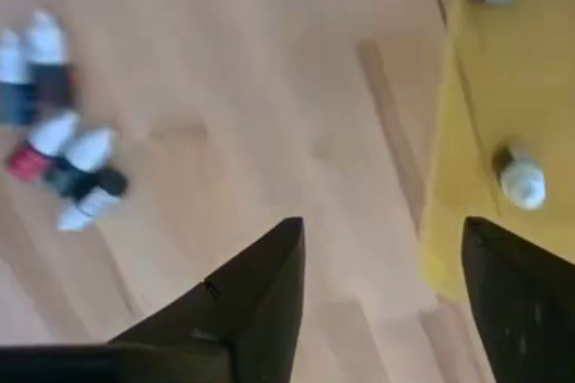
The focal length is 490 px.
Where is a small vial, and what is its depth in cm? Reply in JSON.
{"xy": [14, 88], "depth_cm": 24.7}
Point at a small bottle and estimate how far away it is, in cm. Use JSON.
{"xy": [38, 149], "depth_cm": 25.6}
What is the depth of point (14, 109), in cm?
25.1
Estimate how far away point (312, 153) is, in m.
0.26
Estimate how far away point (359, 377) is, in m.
0.30
